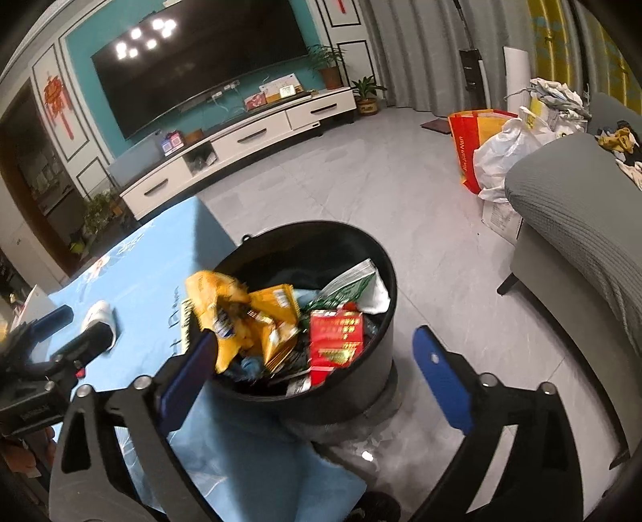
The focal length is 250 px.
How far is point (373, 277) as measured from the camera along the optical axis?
25.6 cm

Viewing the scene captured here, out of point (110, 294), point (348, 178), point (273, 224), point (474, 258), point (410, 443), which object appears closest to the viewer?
point (110, 294)

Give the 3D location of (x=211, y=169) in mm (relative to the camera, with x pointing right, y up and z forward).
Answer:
(-806, 695, 1655)

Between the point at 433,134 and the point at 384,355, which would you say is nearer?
the point at 384,355

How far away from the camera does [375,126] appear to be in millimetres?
1737

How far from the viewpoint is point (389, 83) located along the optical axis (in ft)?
6.293

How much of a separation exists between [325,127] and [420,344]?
218.5cm

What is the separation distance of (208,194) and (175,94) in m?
0.912

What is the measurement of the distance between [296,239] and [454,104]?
6.665 feet

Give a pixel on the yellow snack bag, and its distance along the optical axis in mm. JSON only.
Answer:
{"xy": [240, 318], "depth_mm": 231}

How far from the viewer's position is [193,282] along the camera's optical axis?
24.9 centimetres

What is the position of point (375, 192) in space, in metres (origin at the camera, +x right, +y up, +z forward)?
(0.264, 0.314, 1.080)

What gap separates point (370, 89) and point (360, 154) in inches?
43.69

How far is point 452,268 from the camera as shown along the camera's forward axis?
0.689 m

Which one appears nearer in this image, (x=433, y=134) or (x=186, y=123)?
(x=433, y=134)

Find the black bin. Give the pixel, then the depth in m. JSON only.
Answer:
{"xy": [377, 281], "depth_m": 0.251}

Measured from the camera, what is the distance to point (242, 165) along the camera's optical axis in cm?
179.1

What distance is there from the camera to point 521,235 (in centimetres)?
41.8

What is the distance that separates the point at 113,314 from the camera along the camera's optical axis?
312 millimetres
